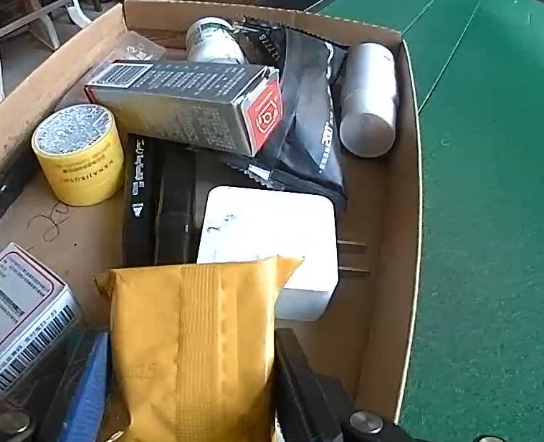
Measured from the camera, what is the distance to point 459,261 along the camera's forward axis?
0.193 m

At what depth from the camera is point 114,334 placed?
10.9 cm

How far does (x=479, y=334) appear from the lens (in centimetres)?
16.7

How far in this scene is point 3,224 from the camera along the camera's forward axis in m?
0.187

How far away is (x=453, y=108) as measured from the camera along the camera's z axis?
10.92 inches

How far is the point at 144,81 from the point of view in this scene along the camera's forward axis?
0.597 feet

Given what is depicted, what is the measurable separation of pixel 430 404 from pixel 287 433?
8.2 centimetres

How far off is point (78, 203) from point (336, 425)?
0.523ft

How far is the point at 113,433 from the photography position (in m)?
0.098

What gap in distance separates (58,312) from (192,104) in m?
0.092

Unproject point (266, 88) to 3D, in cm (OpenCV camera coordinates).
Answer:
(-0.1, -5.1, 16.6)

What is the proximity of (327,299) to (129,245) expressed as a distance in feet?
0.260

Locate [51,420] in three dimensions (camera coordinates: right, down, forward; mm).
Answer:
(-42, 40, 73)

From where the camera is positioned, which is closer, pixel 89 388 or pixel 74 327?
pixel 89 388

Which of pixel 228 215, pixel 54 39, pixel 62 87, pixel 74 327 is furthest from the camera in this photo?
pixel 54 39

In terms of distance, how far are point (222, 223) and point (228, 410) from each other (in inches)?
3.06

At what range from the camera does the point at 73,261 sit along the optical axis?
0.576ft

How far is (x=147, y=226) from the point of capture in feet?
0.559

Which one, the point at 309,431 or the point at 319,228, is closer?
the point at 309,431

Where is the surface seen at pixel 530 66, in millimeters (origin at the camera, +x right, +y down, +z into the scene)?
(239, -134, 331)

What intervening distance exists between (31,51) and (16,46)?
213mm

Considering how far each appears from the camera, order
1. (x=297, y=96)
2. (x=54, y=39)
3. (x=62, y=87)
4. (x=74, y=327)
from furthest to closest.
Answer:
(x=54, y=39) → (x=62, y=87) → (x=297, y=96) → (x=74, y=327)
